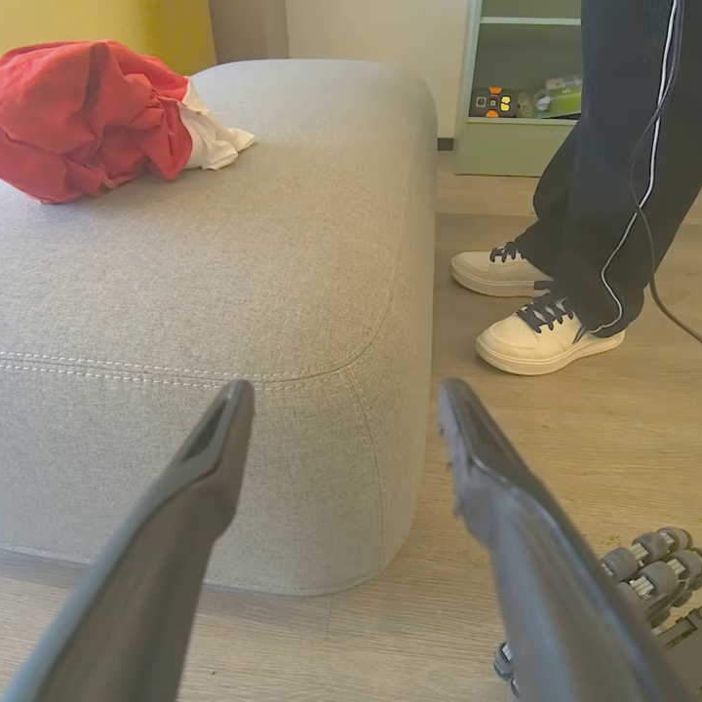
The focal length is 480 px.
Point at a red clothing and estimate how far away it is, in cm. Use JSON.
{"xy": [74, 125], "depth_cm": 36.9}
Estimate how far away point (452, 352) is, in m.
0.857
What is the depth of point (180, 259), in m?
0.358
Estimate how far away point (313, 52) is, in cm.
149.0
